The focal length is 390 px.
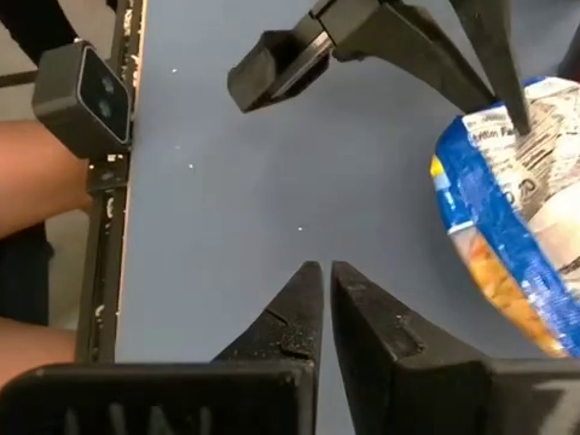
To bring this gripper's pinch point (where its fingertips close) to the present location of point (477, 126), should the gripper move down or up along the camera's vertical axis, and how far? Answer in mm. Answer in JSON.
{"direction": "up", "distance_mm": 54}

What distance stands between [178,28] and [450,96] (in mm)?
211

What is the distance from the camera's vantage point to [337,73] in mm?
247

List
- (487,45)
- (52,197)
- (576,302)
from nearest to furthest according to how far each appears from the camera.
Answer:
1. (576,302)
2. (487,45)
3. (52,197)

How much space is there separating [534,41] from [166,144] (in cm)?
23.4

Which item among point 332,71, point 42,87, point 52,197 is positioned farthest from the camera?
point 52,197

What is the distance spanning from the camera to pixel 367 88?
23.8 centimetres

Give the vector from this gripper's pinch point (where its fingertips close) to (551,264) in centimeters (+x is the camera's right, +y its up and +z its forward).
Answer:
(7.5, 0.3, 1.9)

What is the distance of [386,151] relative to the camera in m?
0.217

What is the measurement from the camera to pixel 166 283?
0.657 ft

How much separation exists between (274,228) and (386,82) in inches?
4.54

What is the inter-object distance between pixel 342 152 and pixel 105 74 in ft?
0.459

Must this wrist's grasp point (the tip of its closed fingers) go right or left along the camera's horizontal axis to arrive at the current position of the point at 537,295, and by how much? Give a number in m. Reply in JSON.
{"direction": "right", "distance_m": 0.069}

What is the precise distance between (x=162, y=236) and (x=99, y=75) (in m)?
0.095

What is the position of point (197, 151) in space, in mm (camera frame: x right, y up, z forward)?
(-55, 39, 234)

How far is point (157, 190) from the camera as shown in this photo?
22.5 centimetres

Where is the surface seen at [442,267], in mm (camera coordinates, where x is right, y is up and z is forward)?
(73, -24, 186)

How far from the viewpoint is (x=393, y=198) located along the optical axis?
205 mm

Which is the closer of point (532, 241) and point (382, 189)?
point (532, 241)

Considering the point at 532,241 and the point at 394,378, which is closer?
the point at 394,378

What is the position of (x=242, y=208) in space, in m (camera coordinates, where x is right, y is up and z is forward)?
(-0.026, 0.005, 0.213)

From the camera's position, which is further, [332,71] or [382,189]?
[332,71]

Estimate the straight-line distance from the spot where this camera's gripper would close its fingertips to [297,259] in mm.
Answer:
89

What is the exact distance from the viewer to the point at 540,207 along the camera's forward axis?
13.5 cm

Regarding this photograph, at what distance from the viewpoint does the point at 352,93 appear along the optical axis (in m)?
0.239

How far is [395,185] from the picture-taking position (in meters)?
0.208
